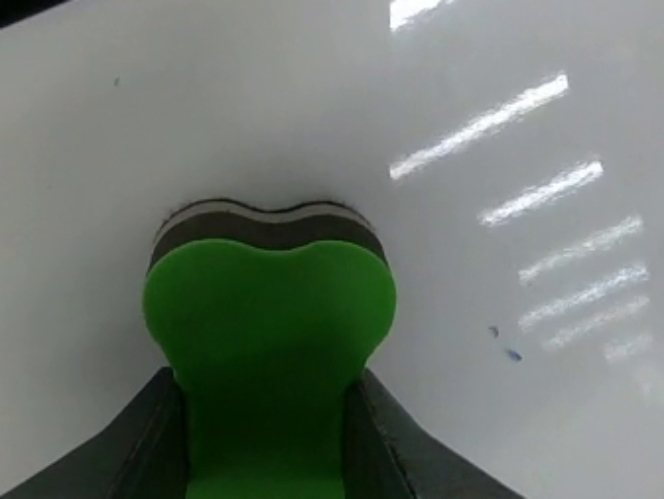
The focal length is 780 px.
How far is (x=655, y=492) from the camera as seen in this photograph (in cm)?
17.5

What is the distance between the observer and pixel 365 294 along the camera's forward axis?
12.5 cm

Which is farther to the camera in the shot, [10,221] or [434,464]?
[10,221]

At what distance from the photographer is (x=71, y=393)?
155 mm

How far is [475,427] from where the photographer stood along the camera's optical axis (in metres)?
0.164

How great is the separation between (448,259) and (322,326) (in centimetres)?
3.6

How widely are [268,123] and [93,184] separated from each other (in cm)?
3.4

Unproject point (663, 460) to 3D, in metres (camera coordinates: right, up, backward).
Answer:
(0.072, -0.046, -0.173)

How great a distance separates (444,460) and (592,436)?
0.081m

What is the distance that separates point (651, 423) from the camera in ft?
0.555

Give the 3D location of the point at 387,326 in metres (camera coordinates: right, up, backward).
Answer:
(0.008, -0.013, -0.128)

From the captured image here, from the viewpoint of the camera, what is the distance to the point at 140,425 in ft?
0.357

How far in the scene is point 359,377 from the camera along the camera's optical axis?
0.135 metres

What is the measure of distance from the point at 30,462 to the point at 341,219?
8.7cm

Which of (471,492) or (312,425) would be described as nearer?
(471,492)

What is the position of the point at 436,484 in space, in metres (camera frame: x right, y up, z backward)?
(0.012, -0.028, -0.090)

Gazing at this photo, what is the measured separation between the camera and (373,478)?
102 mm

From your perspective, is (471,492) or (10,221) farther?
(10,221)

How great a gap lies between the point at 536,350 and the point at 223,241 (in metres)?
0.074

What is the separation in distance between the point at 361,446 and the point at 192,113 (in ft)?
0.206

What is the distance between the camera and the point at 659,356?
0.538 ft
